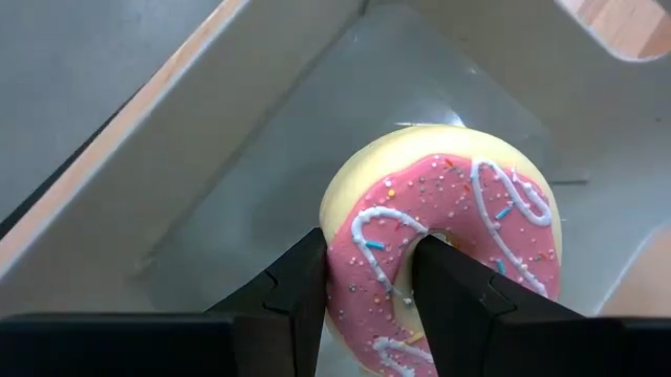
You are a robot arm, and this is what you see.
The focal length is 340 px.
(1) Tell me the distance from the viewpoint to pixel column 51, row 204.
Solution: Around 9.4 centimetres.
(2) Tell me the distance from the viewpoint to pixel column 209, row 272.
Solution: Around 15.9 centimetres.
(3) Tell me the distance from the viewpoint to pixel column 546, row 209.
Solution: Around 10.3 centimetres.
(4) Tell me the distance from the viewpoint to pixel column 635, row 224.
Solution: Around 19.6 centimetres.
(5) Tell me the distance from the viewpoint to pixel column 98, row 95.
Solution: Around 16.9 centimetres.
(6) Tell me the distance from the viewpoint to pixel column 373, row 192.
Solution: Around 9.9 centimetres.
